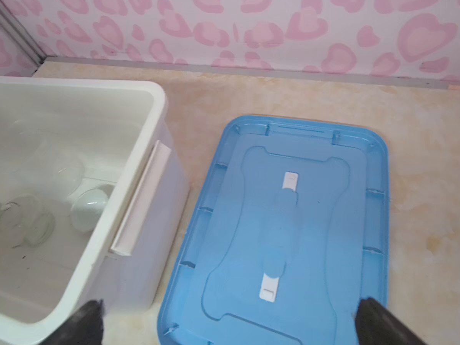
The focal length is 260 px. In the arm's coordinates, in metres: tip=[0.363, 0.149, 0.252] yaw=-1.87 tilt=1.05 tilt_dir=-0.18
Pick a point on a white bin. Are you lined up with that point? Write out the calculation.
White bin: pixel (85, 266)
Where the gripper would land if lowered straight down: (270, 332)
Gap right in the image ≈ -0.123 m
Gap up in the image ≈ 0.038 m
Image right, in the arm's axes = (cos(yaw), sin(yaw)) = (cos(-1.87), sin(-1.87)) = (-0.295, -0.956)
Image up, in the arm's axes = (-sin(yaw), cos(yaw)) = (0.956, -0.295)
Move = gap right × image right + gap up × image up = -0.123 × (-0.295, -0.956) + 0.038 × (0.956, -0.295) = (0.073, 0.106) m
New position = tip + move = (0.363, 0.149) + (0.073, 0.106) = (0.436, 0.255) m
Length of the move = √(0.073² + 0.106²) = 0.129 m
Lined up (within 0.02 m)? 0.129 ≥ 0.02, so no
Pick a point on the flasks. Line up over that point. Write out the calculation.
Flasks: pixel (21, 221)
Where the gripper would land if lowered straight down: (270, 332)
Gap right in the image ≈ -0.347 m
Gap up in the image ≈ 0.133 m
Image right, in the arm's axes = (cos(yaw), sin(yaw)) = (cos(-1.87), sin(-1.87)) = (-0.295, -0.956)
Image up, in the arm's axes = (-sin(yaw), cos(yaw)) = (0.956, -0.295)
Move = gap right × image right + gap up × image up = -0.347 × (-0.295, -0.956) + 0.133 × (0.956, -0.295) = (0.230, 0.292) m
New position = tip + move = (0.363, 0.149) + (0.230, 0.292) = (0.593, 0.441) m
Length of the move = √(0.230² + 0.292²) = 0.372 m
Lined up already (within 0.02 m)? 0.372 ≥ 0.02, so no
